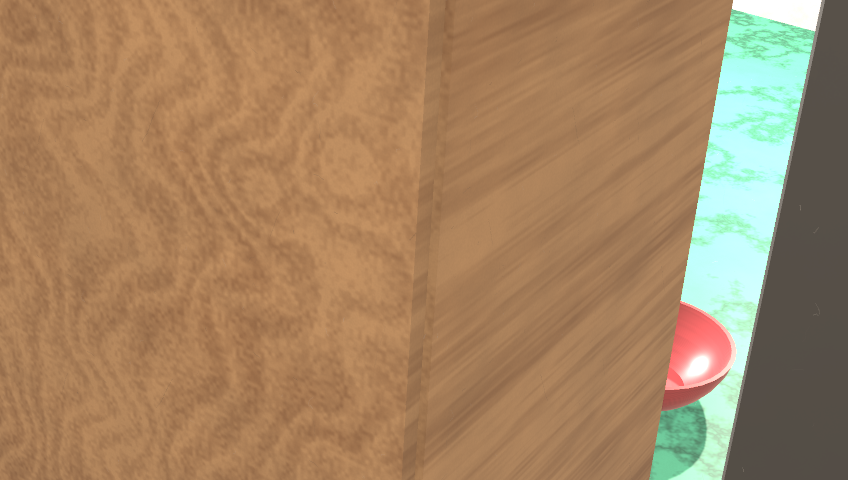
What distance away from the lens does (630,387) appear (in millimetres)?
626

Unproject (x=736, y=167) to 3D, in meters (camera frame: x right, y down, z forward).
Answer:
(0.283, -0.066, 1.146)

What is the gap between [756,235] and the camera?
102.9 centimetres

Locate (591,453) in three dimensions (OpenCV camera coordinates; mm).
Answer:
(80, 102, 607)

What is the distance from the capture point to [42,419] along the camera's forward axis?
0.57 meters

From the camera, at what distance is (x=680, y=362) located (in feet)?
2.76

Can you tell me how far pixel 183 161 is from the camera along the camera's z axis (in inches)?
17.81

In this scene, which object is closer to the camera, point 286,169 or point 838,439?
point 286,169

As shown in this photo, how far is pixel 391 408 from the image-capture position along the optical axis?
43.8 centimetres

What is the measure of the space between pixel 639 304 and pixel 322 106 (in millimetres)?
246

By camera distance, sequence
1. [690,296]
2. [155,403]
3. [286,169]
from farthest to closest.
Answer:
[690,296], [155,403], [286,169]

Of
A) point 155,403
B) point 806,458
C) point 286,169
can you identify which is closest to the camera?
point 286,169

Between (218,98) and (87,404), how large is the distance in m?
0.18

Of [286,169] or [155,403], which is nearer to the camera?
[286,169]

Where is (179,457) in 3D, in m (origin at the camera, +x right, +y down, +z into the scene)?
(-0.100, 0.089, 0.520)

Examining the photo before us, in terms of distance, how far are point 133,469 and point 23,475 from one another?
0.09m

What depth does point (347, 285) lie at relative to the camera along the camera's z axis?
429mm

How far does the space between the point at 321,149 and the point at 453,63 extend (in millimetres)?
57

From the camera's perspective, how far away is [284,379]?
0.47 meters

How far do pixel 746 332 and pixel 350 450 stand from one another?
50.5 centimetres

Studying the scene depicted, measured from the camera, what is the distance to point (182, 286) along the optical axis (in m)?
0.48

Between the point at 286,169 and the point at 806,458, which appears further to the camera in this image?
the point at 806,458

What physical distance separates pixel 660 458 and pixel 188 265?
0.39m
